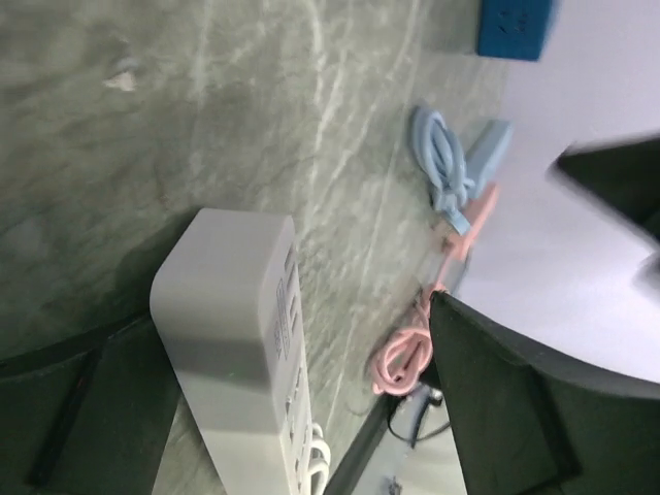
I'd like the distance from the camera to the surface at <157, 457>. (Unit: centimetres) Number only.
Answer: 11.6
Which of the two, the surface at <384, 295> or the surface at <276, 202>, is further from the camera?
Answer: surface at <384, 295>
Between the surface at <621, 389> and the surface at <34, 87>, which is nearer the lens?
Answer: surface at <621, 389>
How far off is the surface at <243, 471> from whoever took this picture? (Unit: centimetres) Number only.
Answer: 17.2
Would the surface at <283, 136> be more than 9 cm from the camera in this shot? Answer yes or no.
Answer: yes
